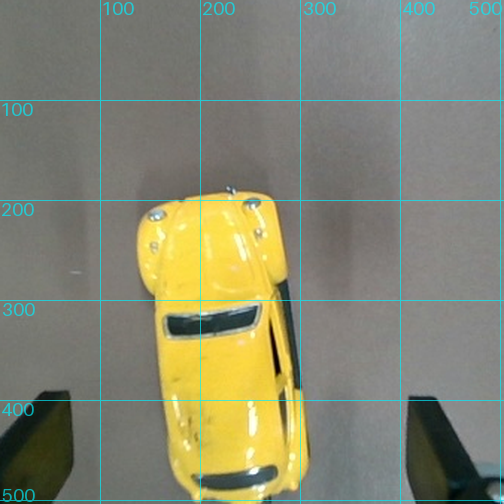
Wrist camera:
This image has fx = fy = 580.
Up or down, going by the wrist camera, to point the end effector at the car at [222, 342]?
Up
